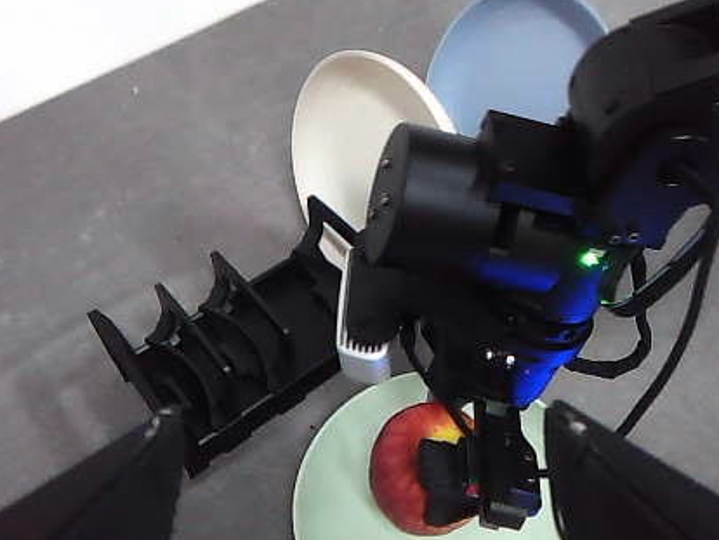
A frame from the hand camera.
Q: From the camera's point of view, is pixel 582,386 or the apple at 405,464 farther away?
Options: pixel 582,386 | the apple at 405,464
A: pixel 582,386
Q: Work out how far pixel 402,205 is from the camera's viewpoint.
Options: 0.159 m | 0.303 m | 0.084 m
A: 0.303 m
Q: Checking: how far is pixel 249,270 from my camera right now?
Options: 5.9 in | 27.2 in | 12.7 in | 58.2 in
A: 27.2 in
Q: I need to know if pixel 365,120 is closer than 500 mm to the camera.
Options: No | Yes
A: No
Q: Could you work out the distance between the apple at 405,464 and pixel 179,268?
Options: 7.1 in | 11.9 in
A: 11.9 in
